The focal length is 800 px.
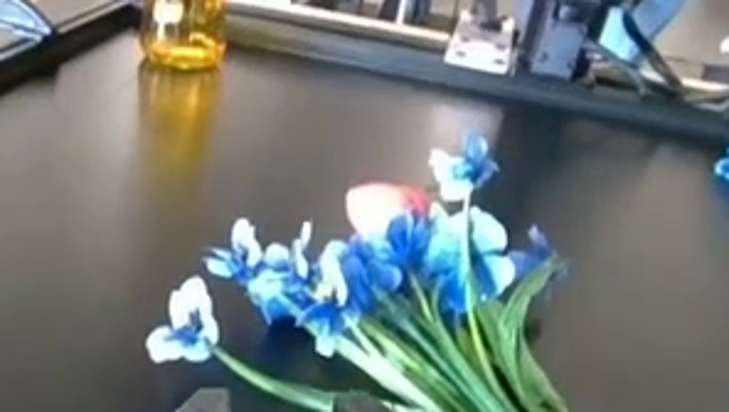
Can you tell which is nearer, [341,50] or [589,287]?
[589,287]

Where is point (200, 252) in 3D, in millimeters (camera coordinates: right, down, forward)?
(-79, 22, 376)

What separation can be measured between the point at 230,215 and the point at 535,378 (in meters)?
0.176

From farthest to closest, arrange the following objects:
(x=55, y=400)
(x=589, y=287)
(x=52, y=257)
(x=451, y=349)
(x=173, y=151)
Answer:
(x=173, y=151) → (x=589, y=287) → (x=52, y=257) → (x=451, y=349) → (x=55, y=400)

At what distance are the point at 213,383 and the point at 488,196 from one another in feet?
0.817

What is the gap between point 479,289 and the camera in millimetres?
324

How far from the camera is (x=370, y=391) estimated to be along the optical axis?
30.2 centimetres

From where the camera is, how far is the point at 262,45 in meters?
0.704

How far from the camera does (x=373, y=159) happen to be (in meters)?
0.515

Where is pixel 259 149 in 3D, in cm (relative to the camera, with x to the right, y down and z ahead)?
(-6.7, -3.5, 50.1)

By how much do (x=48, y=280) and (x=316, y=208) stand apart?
0.519ft

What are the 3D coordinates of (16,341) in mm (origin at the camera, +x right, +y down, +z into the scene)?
(-135, 52, 289)

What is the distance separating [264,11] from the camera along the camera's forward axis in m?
0.757

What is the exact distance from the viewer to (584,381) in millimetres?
341

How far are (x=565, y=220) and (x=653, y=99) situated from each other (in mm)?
231

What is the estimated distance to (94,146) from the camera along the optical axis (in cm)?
46.1

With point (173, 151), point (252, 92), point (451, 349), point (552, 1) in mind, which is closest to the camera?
point (451, 349)

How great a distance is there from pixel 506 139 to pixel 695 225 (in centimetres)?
13.6

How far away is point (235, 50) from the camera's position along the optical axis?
2.222 feet

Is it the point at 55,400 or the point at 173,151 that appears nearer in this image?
the point at 55,400

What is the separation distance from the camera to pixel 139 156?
46.0 centimetres

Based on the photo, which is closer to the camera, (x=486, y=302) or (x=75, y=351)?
(x=75, y=351)

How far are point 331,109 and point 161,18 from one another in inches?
5.97
